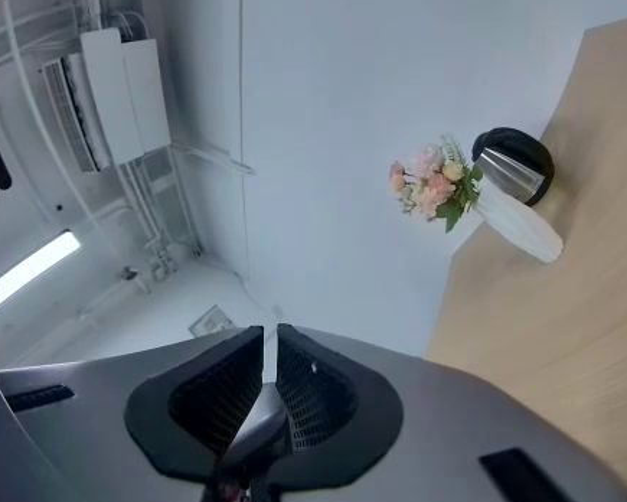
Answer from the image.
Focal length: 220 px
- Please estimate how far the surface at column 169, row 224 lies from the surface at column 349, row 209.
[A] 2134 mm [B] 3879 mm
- A
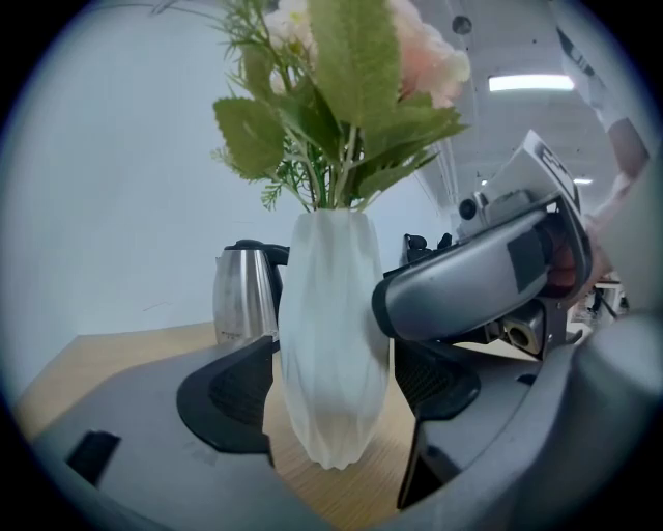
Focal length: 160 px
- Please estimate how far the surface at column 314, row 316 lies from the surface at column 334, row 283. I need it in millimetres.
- 16 mm
